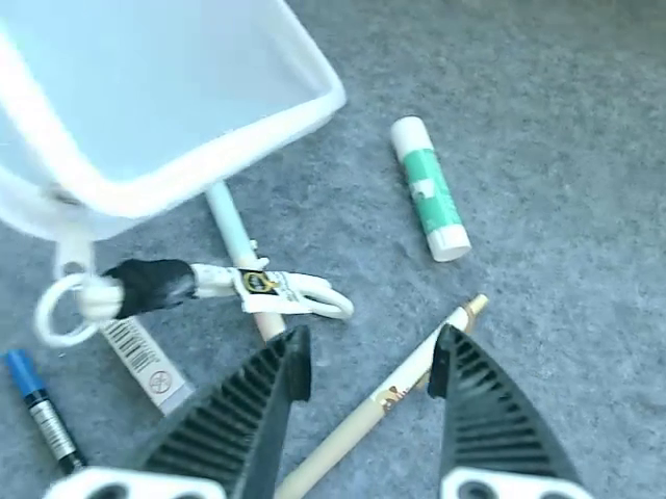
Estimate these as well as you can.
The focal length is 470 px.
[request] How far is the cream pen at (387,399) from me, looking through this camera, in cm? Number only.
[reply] 22.2
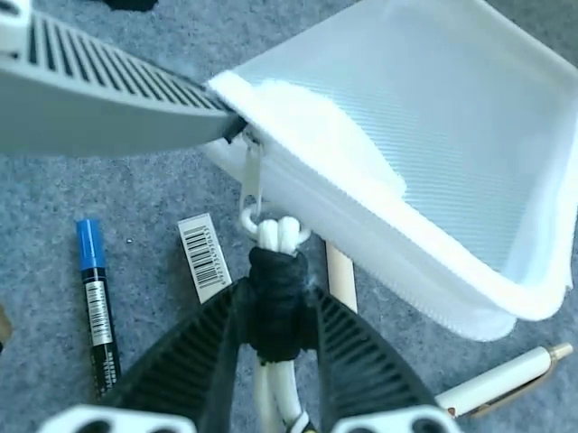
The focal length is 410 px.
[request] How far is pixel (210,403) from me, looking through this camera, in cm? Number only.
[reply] 8.2
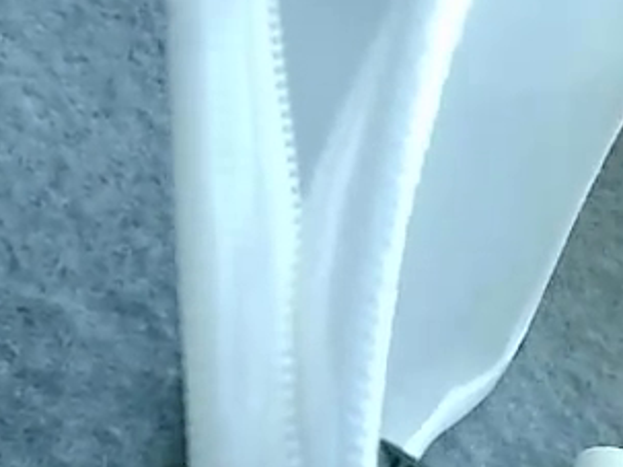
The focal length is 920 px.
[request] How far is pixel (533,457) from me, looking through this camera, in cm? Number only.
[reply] 26.9
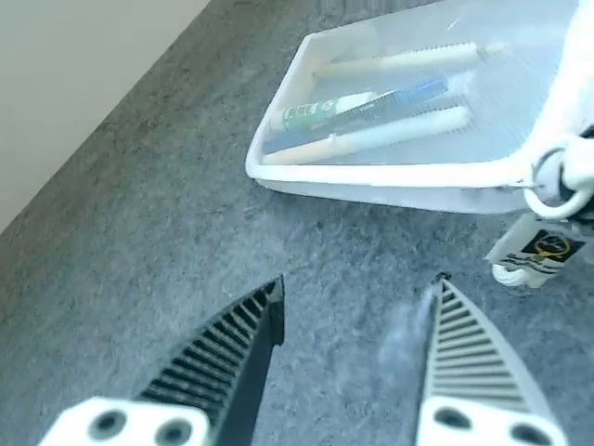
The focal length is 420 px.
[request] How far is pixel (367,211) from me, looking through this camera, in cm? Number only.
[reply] 27.8
